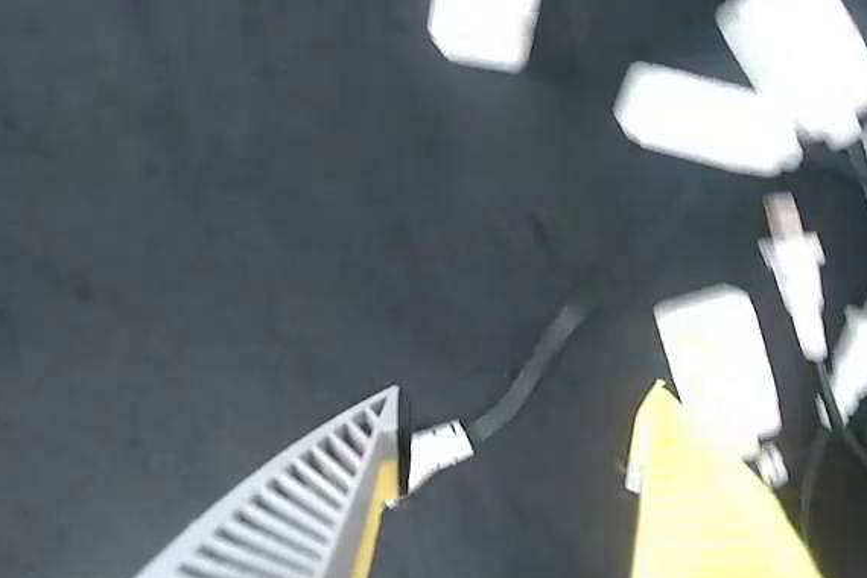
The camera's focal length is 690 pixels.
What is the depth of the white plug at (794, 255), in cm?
24.8
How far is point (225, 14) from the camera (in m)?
0.248
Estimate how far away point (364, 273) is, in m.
0.261
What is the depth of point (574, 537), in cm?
27.5
